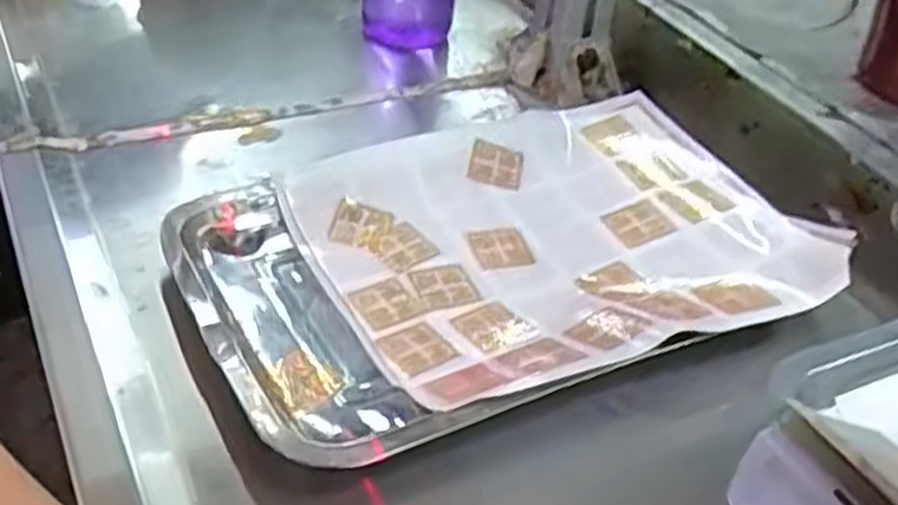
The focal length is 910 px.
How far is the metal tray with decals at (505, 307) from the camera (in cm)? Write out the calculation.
Endpoints: (245, 420), (851, 233)
True size ~ 34.6 cm
Apparent size = sqrt((851 - 245)**2 + (420 - 233)**2) = 634 px
Depth = focal length * true size / apparent size = 910 * 34.6 / 634 = 49.7 cm
